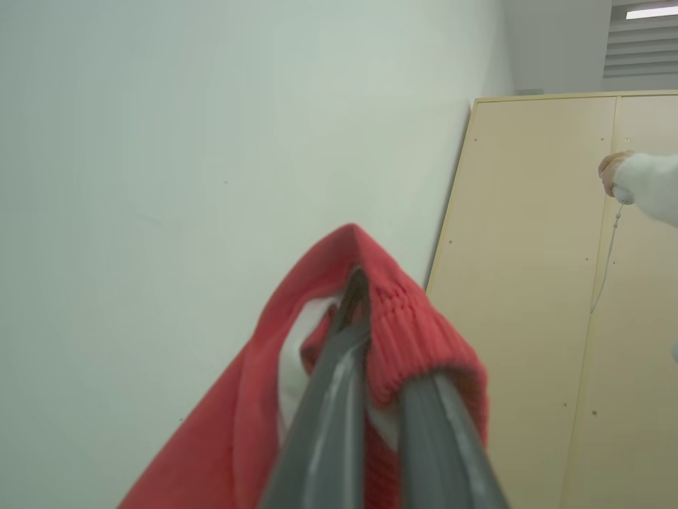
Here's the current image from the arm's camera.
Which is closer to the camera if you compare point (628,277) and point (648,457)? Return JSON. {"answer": "point (648,457)"}
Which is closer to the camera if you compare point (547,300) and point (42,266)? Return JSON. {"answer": "point (42,266)"}
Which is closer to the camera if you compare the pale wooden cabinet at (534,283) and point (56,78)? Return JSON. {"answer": "point (56,78)"}
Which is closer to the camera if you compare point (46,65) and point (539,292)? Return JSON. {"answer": "point (46,65)"}
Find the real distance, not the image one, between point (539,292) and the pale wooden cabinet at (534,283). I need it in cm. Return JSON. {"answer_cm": 2.7}
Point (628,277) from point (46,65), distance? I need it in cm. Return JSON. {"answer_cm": 110.3}
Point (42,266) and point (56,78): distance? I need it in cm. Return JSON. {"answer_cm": 16.7}
